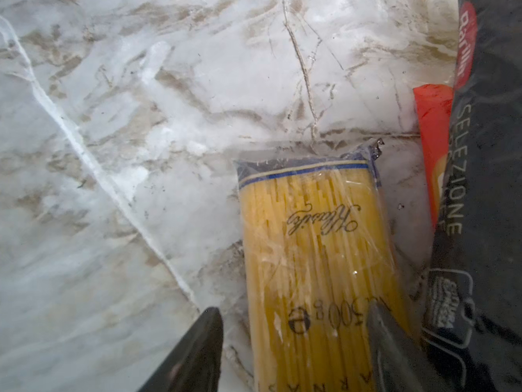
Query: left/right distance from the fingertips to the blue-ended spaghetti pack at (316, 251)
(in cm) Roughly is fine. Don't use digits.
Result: right one centimetre
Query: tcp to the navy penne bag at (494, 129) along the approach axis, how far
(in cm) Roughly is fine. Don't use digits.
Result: three centimetres
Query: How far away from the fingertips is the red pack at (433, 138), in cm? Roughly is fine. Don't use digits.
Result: twelve centimetres
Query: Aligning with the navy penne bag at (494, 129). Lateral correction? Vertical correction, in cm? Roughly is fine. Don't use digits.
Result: right seven centimetres and up six centimetres
